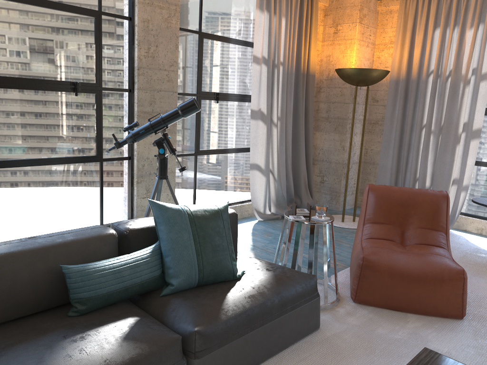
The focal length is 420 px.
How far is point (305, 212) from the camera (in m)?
2.939
